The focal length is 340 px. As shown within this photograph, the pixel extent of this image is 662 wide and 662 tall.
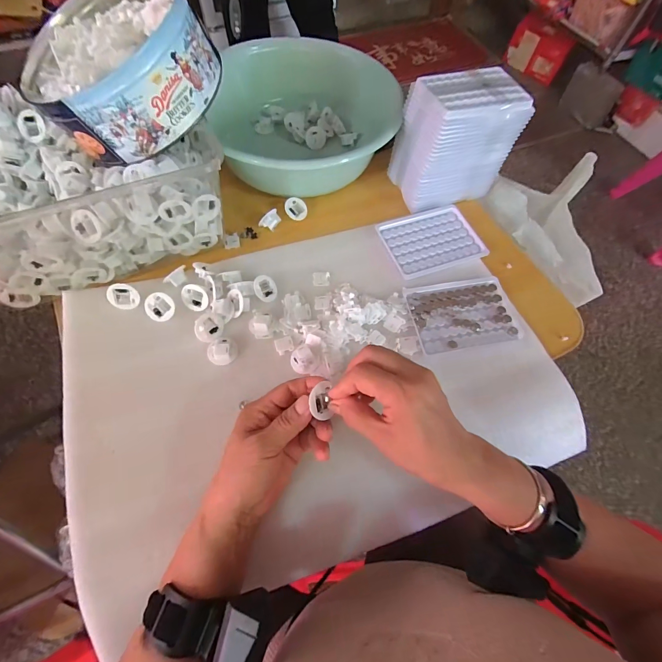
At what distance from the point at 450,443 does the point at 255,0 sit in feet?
5.601

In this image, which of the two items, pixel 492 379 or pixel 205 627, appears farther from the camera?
pixel 492 379

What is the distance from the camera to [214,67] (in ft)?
1.163

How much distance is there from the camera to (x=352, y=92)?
54.7 centimetres

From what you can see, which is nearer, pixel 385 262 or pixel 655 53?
pixel 385 262

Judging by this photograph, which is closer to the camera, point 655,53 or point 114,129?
point 114,129

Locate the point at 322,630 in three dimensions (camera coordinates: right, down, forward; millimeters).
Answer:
(-7, 256, 288)

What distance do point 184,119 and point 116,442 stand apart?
1.081 ft

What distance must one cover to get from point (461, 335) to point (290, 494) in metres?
0.260

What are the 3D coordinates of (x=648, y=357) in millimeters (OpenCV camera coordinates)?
(1190, 98, 1264)

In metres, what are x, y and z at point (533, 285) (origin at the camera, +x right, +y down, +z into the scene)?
(0.276, -0.063, 0.461)

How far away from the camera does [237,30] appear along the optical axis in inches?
41.23

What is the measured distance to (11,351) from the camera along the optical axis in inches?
44.91

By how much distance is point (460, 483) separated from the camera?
0.253 meters

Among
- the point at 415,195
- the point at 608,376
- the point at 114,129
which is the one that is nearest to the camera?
the point at 114,129

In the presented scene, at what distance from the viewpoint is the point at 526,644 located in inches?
7.92

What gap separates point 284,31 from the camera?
58.25 inches

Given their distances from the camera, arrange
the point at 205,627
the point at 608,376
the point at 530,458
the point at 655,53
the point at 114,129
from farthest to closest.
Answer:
the point at 655,53
the point at 608,376
the point at 530,458
the point at 114,129
the point at 205,627

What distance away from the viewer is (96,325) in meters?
0.373

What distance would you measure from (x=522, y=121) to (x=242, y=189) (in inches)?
15.04

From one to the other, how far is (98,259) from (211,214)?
135 millimetres

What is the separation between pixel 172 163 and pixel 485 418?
0.443 m

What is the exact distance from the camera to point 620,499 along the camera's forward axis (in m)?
1.029
